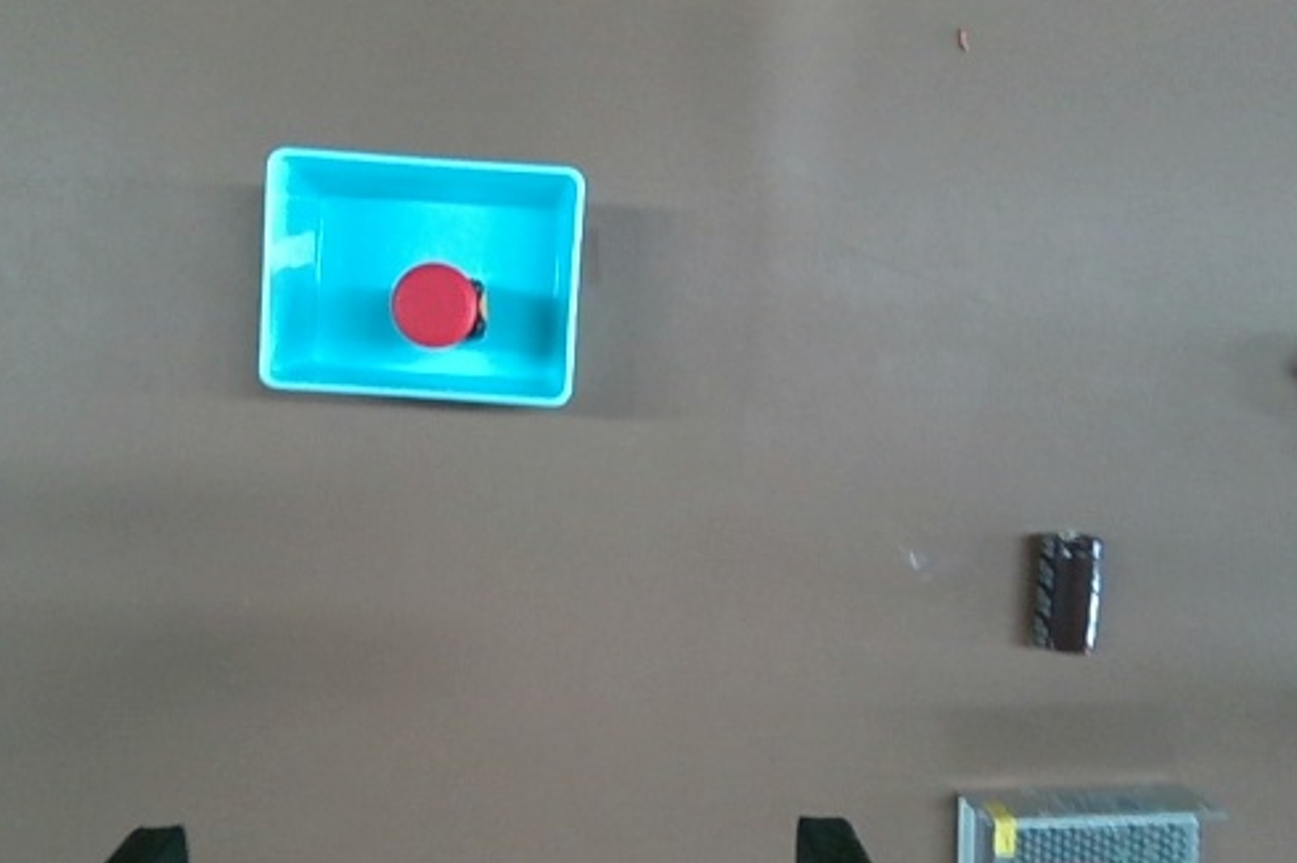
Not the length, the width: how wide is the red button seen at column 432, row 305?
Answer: It measures about 4.3 cm.
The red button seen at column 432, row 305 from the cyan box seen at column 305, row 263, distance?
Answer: I get 9.1 cm.
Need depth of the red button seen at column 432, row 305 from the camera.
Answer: I'd estimate 46.1 cm.
